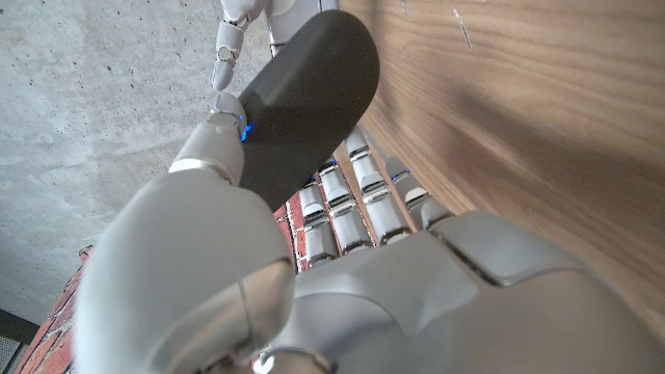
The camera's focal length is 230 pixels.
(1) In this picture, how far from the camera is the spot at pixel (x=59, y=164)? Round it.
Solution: roughly 28 in
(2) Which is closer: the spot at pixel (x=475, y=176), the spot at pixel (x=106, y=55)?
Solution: the spot at pixel (x=475, y=176)
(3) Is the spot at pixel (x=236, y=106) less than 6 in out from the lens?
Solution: yes
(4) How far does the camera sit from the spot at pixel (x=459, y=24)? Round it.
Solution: roughly 8 in
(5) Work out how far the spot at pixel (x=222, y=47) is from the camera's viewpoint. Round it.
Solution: roughly 9 in
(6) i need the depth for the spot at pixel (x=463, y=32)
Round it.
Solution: roughly 8 in
